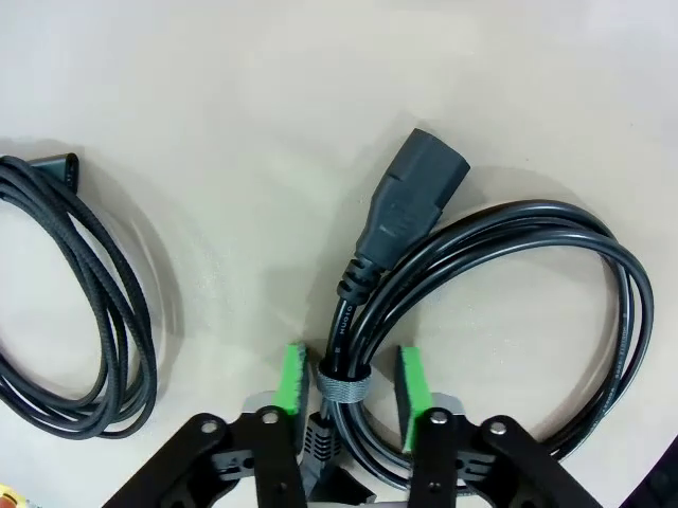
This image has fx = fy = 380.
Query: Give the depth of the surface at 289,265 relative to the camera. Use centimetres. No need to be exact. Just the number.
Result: 14
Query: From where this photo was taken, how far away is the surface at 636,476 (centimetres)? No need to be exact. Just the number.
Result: 20
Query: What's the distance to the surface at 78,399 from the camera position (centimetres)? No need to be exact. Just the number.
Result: 16
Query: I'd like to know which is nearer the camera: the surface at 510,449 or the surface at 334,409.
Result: surface at 510,449
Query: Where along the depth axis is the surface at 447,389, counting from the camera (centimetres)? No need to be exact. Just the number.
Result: 16
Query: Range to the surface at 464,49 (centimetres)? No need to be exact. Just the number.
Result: 12
